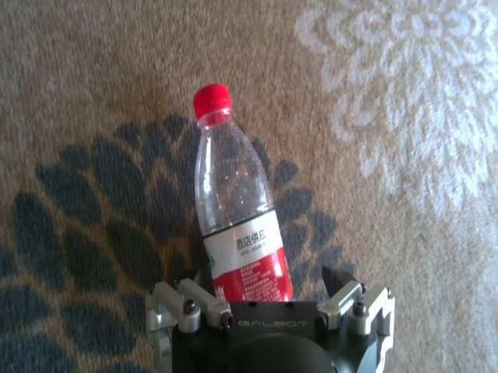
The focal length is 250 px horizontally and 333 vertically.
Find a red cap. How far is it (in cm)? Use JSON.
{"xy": [213, 97], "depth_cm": 20.3}
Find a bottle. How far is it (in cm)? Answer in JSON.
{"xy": [234, 201], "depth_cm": 18.8}
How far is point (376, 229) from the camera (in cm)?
30.5
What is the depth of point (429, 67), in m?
0.38
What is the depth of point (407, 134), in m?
0.35
